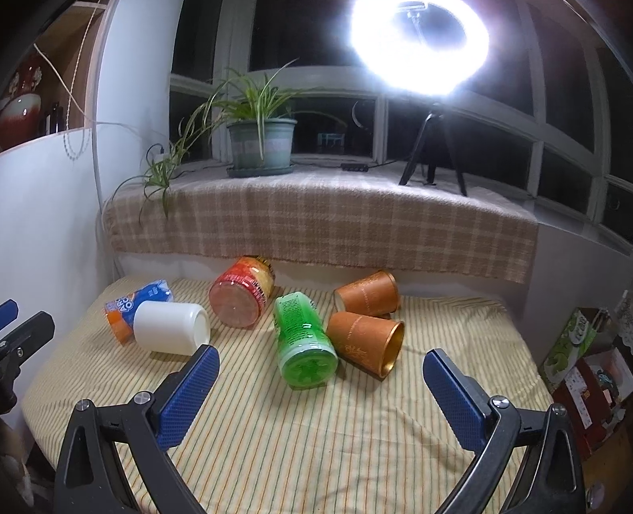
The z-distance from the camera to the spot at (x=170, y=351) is 0.272m.
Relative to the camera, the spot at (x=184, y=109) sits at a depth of 0.732m.
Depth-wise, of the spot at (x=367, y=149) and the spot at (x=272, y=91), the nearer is the spot at (x=272, y=91).
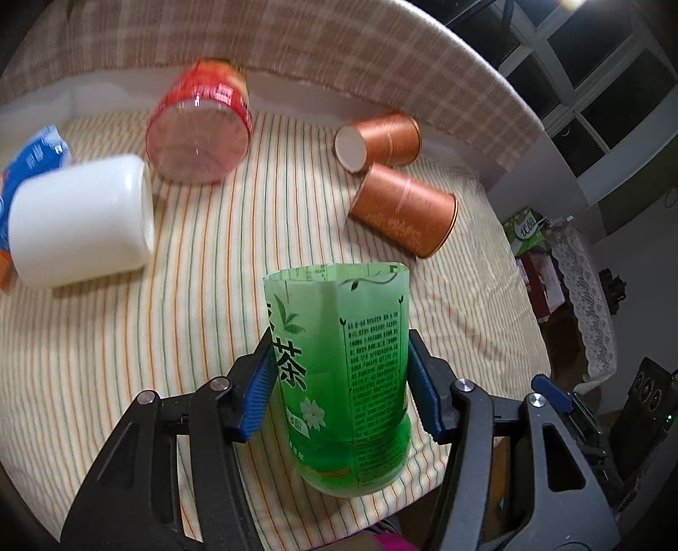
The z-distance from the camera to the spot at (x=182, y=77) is 0.139m.
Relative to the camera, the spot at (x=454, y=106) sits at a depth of 0.288m.
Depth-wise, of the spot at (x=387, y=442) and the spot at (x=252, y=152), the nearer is the spot at (x=387, y=442).
